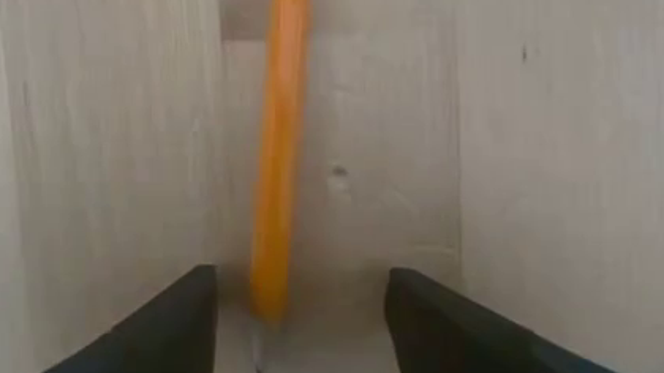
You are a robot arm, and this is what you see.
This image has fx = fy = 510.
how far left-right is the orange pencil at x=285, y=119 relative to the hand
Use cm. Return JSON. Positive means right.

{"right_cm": -0.6}

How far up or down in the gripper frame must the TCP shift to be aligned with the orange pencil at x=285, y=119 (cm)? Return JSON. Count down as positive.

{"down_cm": -3.9}

